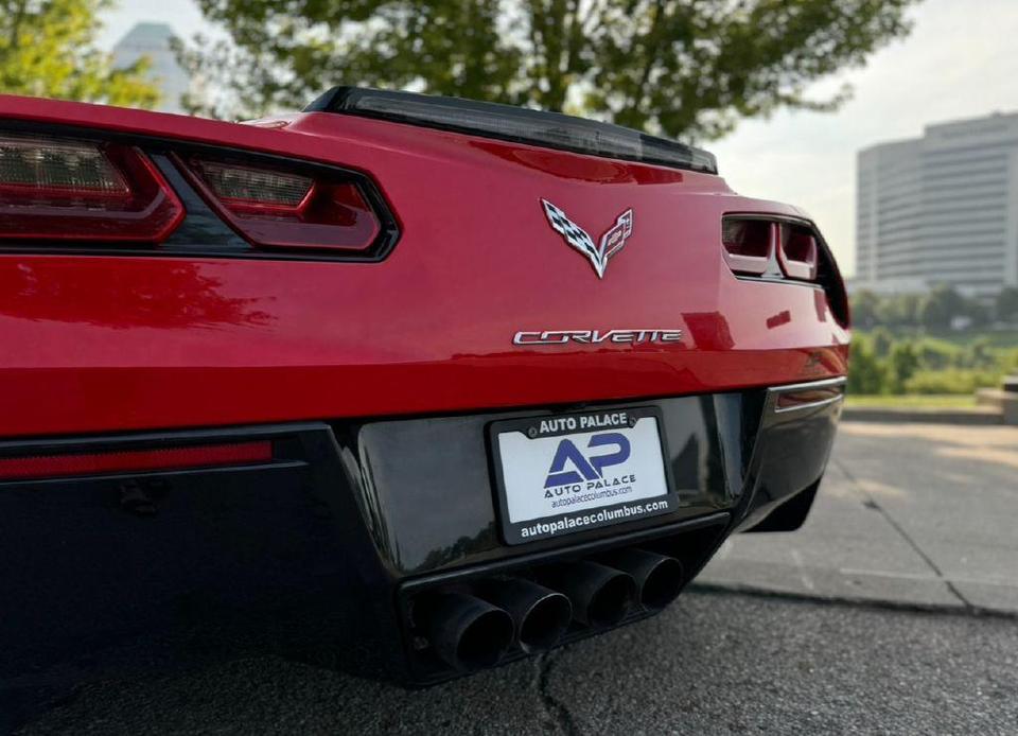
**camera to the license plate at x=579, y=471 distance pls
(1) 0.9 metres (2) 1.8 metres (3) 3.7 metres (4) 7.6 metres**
(2) 1.8 metres

